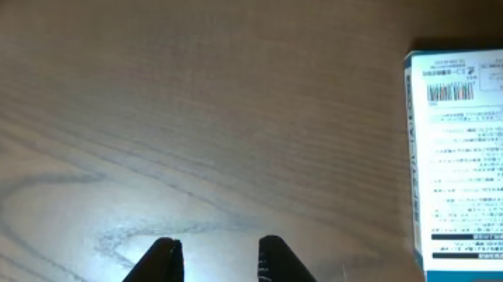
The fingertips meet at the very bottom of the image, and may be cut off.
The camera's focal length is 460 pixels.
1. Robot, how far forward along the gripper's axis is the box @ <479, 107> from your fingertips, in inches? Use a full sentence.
For the fingertips to be even with the box @ <479, 107>, the arm must advance 6.8 in.
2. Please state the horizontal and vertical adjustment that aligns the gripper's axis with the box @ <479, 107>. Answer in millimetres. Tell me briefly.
It's 157 mm to the right and 40 mm down.
